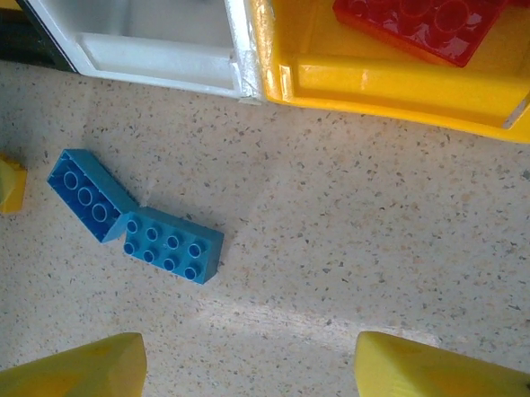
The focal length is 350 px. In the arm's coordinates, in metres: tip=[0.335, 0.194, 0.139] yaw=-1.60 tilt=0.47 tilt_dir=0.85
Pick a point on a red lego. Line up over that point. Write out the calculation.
Red lego: at (421, 22)
Going straight down, the gripper lands at: (325, 243)
Error right in the picture ≈ 0.043 m
Error up in the picture ≈ 0.108 m
Picture right, in the arm's axes = (cos(yaw), sin(yaw)) = (cos(-1.60), sin(-1.60)) = (-0.029, -1.000)
Picture up, in the arm's axes = (-sin(yaw), cos(yaw)) = (1.000, -0.029)
Move = error right * picture right + error up * picture up = 0.043 * (-0.029, -1.000) + 0.108 * (1.000, -0.029) = (0.107, -0.046) m
Goal = tip + move = (0.335, 0.194) + (0.107, -0.046) = (0.442, 0.148) m
Distance to move = sqrt(0.107^2 + (-0.046)^2) = 0.116 m
Lined up already (within 0.02 m)? 0.116 >= 0.02, so no
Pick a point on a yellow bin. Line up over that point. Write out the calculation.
Yellow bin: at (387, 86)
Going straight down, the gripper lands at: (325, 243)
Error right in the picture ≈ 0.031 m
Error up in the picture ≈ 0.080 m
Picture right, in the arm's axes = (cos(yaw), sin(yaw)) = (cos(-1.60), sin(-1.60)) = (-0.029, -1.000)
Picture up, in the arm's axes = (-sin(yaw), cos(yaw)) = (1.000, -0.029)
Move = error right * picture right + error up * picture up = 0.031 * (-0.029, -1.000) + 0.080 * (1.000, -0.029) = (0.079, -0.033) m
Goal = tip + move = (0.335, 0.194) + (0.079, -0.033) = (0.414, 0.161) m
Distance to move = sqrt(0.079^2 + (-0.033)^2) = 0.086 m
Lined up already (within 0.02 m)? 0.086 >= 0.02, so no
